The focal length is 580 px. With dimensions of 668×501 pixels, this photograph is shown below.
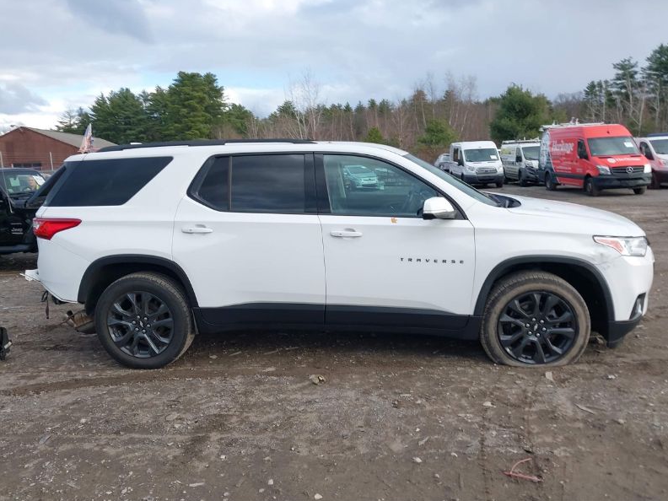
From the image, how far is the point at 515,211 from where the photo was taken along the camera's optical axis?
4592 mm

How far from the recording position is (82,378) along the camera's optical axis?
4786mm

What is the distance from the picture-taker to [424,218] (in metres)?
4.42

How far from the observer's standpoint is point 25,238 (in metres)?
9.50

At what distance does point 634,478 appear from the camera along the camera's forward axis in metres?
3.14

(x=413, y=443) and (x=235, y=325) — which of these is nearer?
(x=413, y=443)

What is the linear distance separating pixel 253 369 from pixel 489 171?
23.2 meters

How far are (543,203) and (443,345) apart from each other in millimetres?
1533

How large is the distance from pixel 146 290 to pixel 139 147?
1294mm

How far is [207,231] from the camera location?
461cm

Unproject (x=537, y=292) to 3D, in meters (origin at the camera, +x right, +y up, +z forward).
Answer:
(1.56, -0.32, 4.49)

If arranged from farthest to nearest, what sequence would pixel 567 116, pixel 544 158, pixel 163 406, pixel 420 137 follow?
pixel 567 116, pixel 420 137, pixel 544 158, pixel 163 406

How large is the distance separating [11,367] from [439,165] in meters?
28.4

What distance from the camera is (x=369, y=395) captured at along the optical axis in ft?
13.9

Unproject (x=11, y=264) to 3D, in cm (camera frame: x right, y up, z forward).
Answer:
(-580, -25, 1044)

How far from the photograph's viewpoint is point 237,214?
15.2ft

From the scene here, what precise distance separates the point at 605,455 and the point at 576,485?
39 cm

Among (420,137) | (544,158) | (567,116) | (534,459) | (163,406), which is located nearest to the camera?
(534,459)

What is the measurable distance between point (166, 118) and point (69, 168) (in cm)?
6116

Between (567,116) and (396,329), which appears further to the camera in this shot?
(567,116)

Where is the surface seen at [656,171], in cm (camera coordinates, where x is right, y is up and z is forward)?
(1207, 295, 2194)

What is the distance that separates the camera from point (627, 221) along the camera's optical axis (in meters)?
4.84

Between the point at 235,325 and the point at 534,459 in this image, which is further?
the point at 235,325
